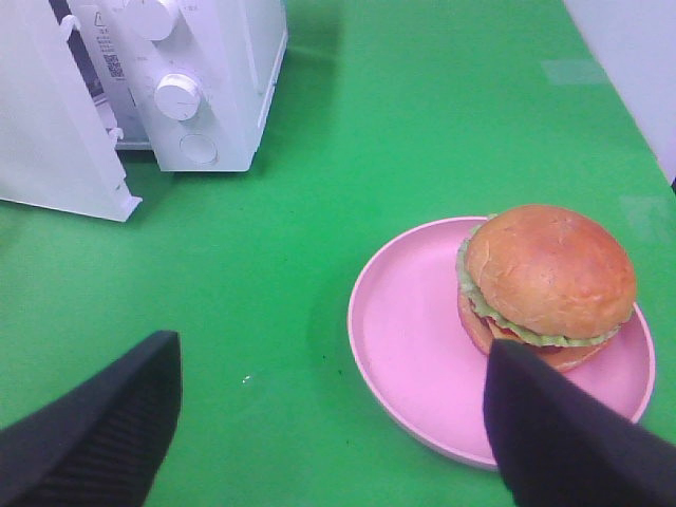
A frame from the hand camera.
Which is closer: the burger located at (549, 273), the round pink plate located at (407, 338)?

The burger

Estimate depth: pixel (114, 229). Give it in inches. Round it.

About 20 inches

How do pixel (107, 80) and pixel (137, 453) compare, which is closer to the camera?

Pixel (137, 453)

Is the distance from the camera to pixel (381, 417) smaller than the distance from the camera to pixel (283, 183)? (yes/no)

Yes

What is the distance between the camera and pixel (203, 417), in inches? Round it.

About 15 inches

